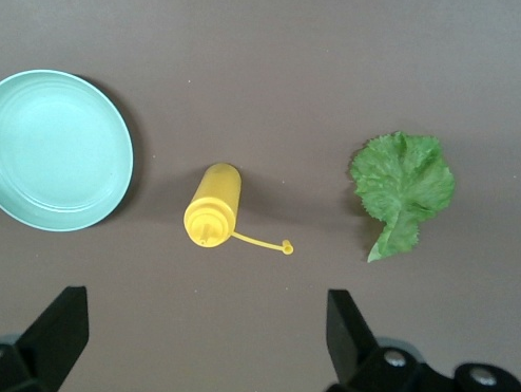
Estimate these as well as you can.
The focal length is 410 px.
Next target the mint-green plate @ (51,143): what gripper-frame move gets the fingertips there?
Answer: left: 21.7 cm, up: 2.8 cm, forward: 34.6 cm
Left or right of the gripper: the yellow squeeze bottle?
Answer: left
Quick sanity check: is the lettuce leaf closer than 24 cm to the end effector tips? Answer yes or no.
Answer: no
